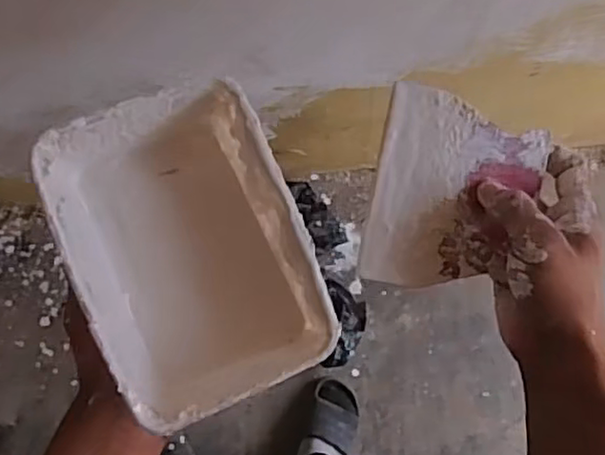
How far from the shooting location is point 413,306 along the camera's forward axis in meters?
1.304

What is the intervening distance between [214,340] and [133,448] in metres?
0.082

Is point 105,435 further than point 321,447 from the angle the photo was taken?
No

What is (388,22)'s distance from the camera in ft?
2.398

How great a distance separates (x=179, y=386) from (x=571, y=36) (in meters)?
0.602

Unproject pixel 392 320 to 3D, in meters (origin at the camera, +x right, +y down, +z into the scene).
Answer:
(0.183, 0.189, 1.305)

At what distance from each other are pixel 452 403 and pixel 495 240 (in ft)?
3.155

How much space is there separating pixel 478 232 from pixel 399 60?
1.340 ft

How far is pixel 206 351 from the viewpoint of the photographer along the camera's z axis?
0.418m

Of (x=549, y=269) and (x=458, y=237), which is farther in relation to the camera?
(x=458, y=237)

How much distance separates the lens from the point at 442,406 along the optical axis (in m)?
1.285

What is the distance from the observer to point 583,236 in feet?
1.227

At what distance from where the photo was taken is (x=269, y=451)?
1.271m

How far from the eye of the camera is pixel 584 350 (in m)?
0.356

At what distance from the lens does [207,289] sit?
42.2 cm

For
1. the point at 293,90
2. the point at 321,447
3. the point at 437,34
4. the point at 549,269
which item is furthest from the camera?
the point at 321,447

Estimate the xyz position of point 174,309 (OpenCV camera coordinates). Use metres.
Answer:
(-0.081, 0.052, 0.410)

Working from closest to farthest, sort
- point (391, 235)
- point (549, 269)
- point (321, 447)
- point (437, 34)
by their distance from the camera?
point (549, 269) → point (391, 235) → point (437, 34) → point (321, 447)

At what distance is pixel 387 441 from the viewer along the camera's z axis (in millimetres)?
1290

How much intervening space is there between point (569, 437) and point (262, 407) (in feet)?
3.150

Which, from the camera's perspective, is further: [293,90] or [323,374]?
[323,374]

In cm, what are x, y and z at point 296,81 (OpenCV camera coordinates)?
(-0.7, -18.0, 79.9)

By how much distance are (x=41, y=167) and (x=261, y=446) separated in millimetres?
1037
